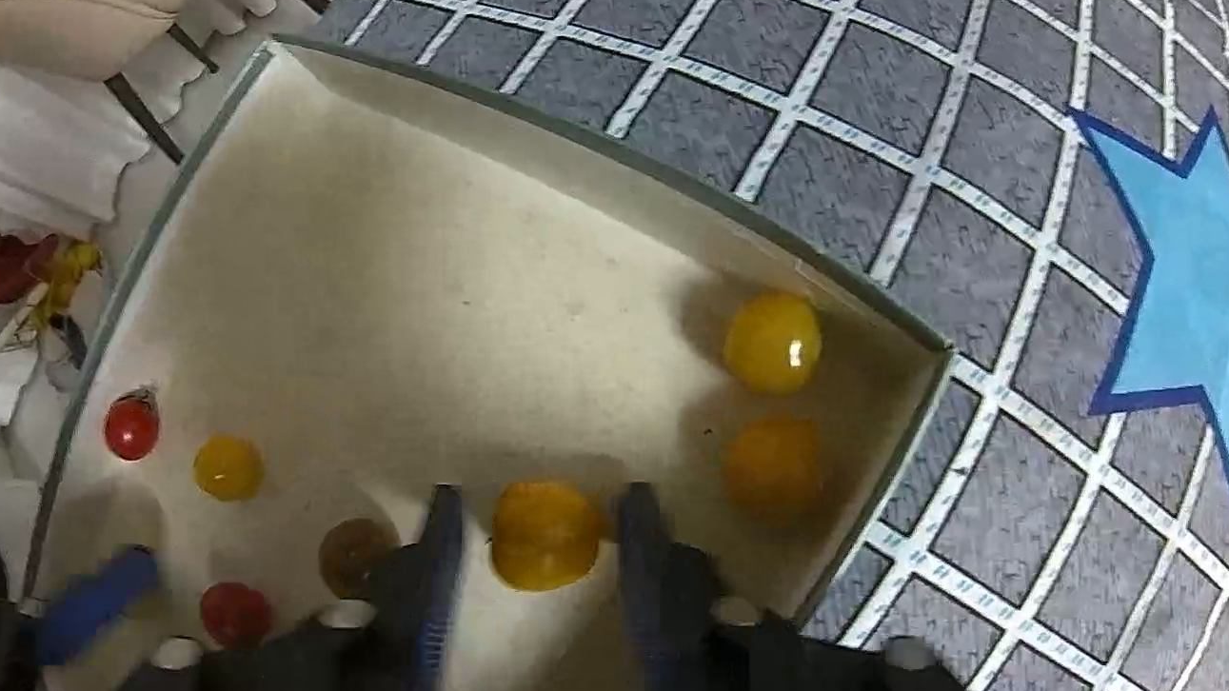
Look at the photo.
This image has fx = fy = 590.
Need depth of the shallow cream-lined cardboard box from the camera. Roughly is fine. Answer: approx. 16cm
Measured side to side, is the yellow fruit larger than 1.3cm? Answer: yes
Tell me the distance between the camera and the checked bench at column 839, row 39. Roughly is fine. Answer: approx. 14cm
